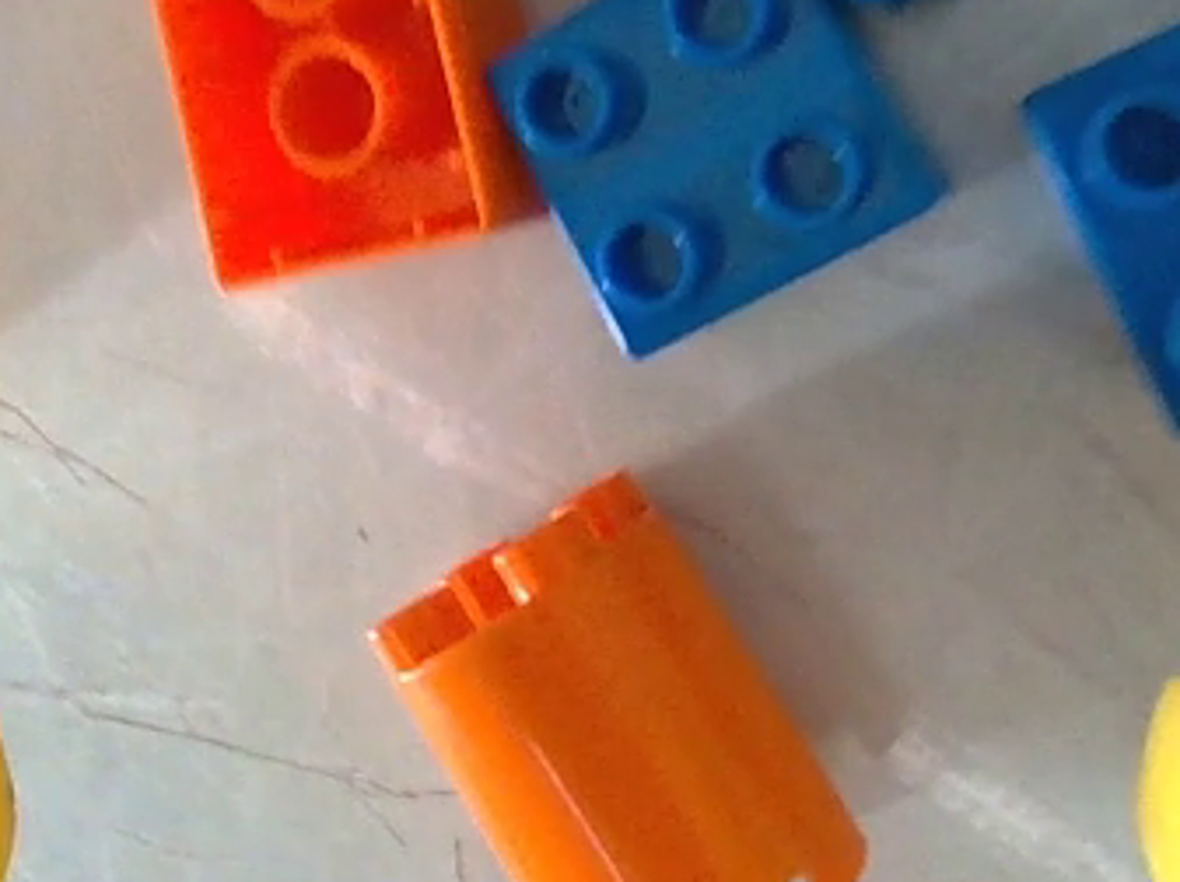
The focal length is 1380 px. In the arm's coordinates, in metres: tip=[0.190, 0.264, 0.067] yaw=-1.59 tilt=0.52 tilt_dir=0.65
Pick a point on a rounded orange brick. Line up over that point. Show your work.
Rounded orange brick: pixel (618, 764)
Spot straight below the gripper: (747, 540)
Offset right in the image ~ -0.007 m
Offset up in the image ~ -0.015 m
Image right, in the arm's axes = (cos(yaw), sin(yaw)) = (cos(-1.59), sin(-1.59)) = (-0.019, -1.000)
Image up, in the arm's axes = (-sin(yaw), cos(yaw)) = (1.000, -0.019)
Move = offset right * image right + offset up * image up = -0.007 * (-0.019, -1.000) + (-0.015) * (1.000, -0.019) = (-0.015, 0.007) m
Goal = tip + move = (0.190, 0.264) + (-0.015, 0.007) = (0.175, 0.271) m
Distance to move = sqrt((-0.015)**2 + 0.007**2) = 0.017 m
Lined up to begin with (within 0.02 m)? 0.017 < 0.02, so yes
